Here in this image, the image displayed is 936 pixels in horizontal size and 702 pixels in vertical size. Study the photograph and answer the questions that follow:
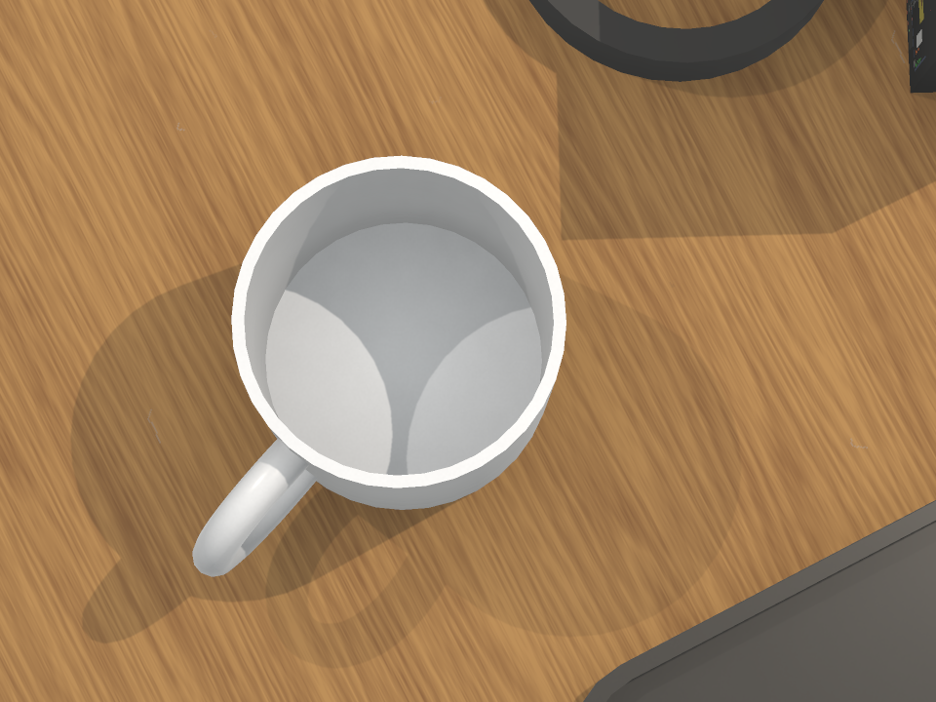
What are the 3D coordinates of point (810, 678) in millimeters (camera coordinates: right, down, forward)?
(90, 86, 754)

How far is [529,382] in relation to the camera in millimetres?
761

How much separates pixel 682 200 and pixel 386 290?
83mm

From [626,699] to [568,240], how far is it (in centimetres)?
12.3

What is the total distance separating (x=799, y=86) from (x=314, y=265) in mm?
140

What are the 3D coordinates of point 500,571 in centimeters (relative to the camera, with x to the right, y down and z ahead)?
(0.9, 5.8, 75.9)

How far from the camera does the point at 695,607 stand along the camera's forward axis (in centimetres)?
75.9

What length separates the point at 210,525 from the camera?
2.268ft

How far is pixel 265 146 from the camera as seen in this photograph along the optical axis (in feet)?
2.53

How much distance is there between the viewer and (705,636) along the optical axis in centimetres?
74.6

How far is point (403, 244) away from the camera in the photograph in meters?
0.77

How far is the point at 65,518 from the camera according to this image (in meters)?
0.76

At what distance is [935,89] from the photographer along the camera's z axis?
770 millimetres

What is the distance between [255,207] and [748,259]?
0.436ft

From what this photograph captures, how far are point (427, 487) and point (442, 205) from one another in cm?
8.3

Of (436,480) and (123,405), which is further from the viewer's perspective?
(123,405)

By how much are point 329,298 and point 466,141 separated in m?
0.06

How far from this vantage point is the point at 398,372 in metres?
0.76

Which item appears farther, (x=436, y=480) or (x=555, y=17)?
(x=555, y=17)

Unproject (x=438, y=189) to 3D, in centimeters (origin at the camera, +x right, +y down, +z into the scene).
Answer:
(-0.7, -4.0, 70.7)
